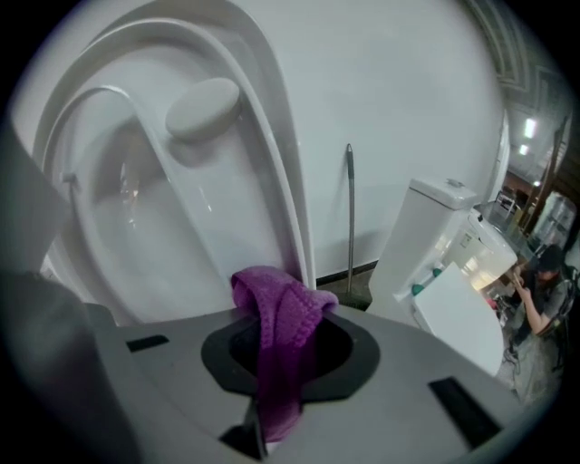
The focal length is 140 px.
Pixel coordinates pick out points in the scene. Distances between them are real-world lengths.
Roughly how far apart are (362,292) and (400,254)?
0.560 metres

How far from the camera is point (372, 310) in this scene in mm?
500

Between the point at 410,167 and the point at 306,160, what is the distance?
0.572m

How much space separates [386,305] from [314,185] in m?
0.532

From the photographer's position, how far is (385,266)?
404mm

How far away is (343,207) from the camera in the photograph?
0.588m

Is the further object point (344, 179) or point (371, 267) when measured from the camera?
point (371, 267)

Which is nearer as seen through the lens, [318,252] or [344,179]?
[344,179]

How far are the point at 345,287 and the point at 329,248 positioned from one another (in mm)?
316

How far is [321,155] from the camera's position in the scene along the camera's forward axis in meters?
0.448

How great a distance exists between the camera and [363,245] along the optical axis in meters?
0.759

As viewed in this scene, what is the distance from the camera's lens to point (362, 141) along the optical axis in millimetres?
441

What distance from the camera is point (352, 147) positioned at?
448 mm

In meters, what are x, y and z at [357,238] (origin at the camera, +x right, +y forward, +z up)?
(0.361, 0.719, -0.046)

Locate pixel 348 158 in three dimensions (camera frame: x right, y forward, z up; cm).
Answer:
(21.1, 46.1, 27.3)

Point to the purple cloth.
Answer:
(276, 317)

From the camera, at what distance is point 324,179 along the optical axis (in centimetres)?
50.3
